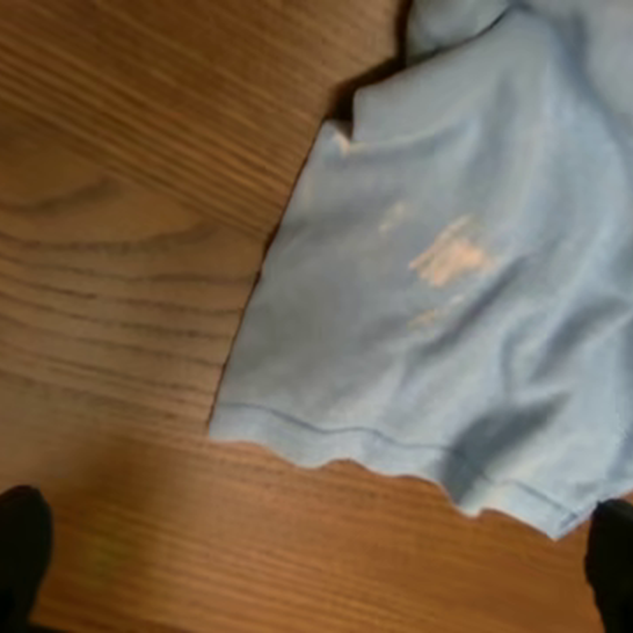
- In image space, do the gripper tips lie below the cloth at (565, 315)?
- Yes
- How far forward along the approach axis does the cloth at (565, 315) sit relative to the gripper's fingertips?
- About 4.1 inches
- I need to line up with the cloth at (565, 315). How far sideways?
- Right by 3.2 inches
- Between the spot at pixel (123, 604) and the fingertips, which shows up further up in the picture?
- The fingertips
